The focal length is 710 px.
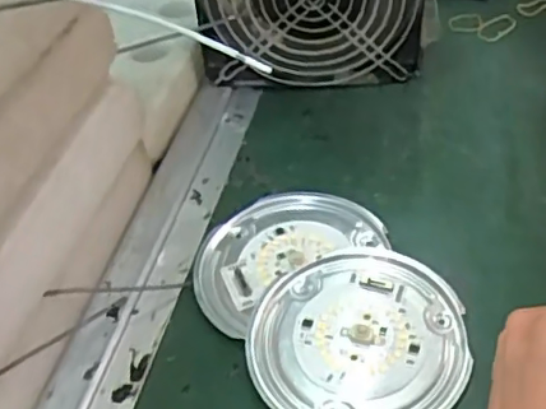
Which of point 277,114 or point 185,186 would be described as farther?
point 277,114

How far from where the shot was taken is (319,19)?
0.468 metres

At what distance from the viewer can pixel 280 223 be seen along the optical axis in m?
0.408

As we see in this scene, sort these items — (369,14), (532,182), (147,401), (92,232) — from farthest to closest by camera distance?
(369,14) → (532,182) → (92,232) → (147,401)

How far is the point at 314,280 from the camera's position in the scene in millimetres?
372

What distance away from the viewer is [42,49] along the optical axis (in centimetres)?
31.6

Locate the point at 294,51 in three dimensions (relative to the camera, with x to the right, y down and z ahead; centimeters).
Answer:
(1.5, -10.6, 48.8)

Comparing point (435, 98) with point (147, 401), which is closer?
point (147, 401)

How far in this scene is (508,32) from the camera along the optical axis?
1.774 ft

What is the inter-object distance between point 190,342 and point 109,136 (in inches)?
4.57

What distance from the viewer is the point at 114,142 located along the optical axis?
1.306ft

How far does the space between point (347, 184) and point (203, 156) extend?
0.323 feet

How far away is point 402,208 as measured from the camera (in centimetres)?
41.3

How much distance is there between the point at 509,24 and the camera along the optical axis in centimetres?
54.8

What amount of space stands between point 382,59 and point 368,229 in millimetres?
147

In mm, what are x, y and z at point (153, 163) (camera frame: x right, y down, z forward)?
(-74, -26, 461)

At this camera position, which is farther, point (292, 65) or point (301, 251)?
point (292, 65)

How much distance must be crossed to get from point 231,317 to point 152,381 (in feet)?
0.157

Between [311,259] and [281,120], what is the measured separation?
140 mm

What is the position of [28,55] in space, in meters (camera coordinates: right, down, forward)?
(-0.099, -0.061, 0.305)

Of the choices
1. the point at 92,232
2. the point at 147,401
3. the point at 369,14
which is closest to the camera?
the point at 147,401

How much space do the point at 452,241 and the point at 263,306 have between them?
0.113m

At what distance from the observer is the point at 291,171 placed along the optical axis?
17.66 inches
